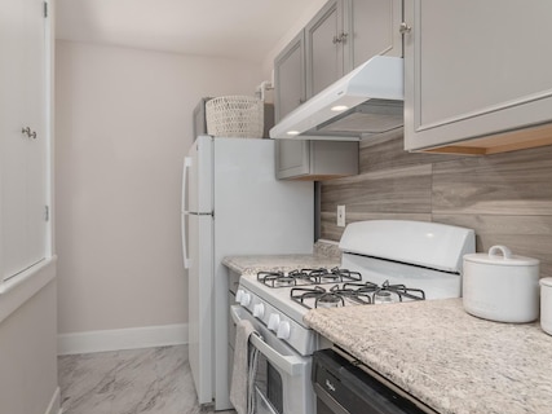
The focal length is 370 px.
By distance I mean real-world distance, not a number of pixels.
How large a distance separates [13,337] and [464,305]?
1.62m

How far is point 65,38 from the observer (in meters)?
2.87

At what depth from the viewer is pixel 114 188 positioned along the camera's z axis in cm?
306

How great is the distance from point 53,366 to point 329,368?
192cm

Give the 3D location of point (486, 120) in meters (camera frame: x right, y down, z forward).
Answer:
(0.50, -0.20, 0.92)

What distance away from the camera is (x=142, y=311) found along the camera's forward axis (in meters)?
3.12

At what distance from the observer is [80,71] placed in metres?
2.95

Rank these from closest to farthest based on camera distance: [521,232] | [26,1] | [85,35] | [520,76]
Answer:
1. [520,76]
2. [521,232]
3. [26,1]
4. [85,35]

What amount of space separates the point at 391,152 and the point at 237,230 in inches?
39.8

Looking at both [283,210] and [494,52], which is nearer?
[494,52]

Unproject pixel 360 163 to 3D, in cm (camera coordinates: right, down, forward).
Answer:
(45, -24, 207)

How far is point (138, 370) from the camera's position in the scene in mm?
2684

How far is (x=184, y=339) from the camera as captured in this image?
10.6 ft

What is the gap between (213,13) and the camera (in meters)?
2.63

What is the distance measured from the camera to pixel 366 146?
202 centimetres

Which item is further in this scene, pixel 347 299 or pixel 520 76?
pixel 347 299

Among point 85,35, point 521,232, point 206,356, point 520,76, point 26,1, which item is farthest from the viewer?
point 85,35

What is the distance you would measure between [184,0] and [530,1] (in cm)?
221

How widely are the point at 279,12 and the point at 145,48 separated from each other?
1.24 meters

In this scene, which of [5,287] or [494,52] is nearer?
[494,52]

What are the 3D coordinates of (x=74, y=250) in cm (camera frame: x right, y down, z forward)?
(-168, 36, 292)

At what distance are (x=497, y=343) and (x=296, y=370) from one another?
505mm

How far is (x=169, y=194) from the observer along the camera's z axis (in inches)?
127
